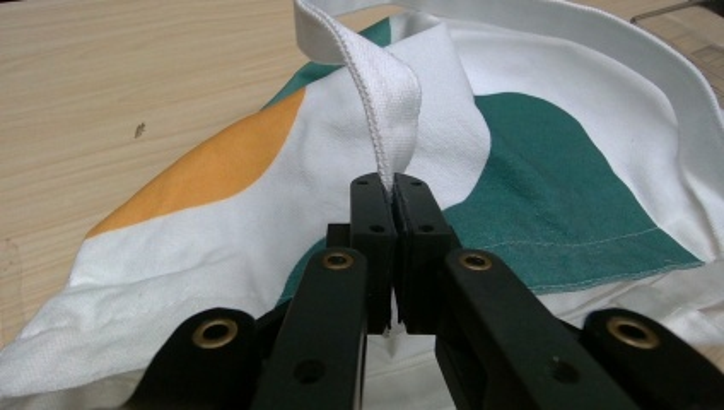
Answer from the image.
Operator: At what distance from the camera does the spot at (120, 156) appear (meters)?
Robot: The spot at (120, 156) sits about 0.253 meters away.
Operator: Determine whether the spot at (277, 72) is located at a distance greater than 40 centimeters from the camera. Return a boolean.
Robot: False
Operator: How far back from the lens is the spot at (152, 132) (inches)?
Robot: It's roughly 10.6 inches from the lens.
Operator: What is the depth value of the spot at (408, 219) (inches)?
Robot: Somewhere near 3.5 inches.
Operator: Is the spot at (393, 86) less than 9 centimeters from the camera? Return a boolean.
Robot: False
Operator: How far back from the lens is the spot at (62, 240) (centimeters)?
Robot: Estimated at 21.4 centimeters.
